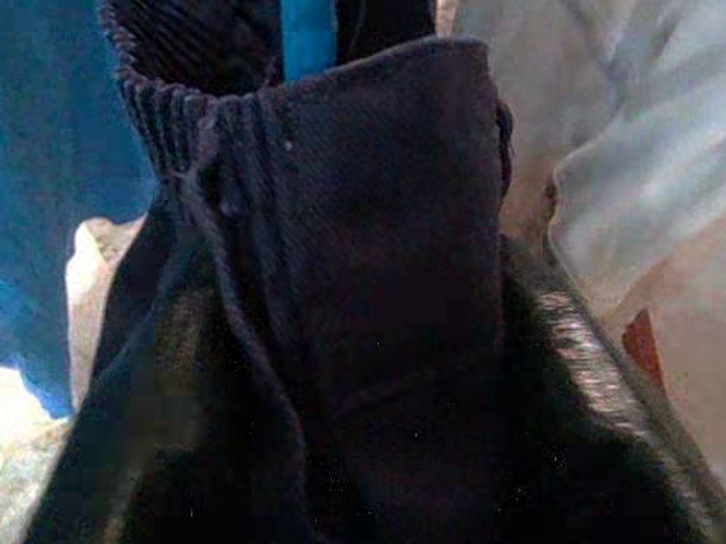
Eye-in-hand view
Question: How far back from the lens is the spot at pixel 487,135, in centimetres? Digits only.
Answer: 6.7

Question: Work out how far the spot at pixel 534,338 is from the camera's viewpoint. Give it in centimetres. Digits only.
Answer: 7.0

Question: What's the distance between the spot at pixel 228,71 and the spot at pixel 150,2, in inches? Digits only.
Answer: 0.8

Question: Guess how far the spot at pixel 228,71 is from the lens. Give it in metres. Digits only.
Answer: 0.127

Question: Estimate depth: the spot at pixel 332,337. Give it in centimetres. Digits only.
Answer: 6.7

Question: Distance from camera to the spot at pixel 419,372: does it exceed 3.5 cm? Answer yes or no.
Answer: Yes

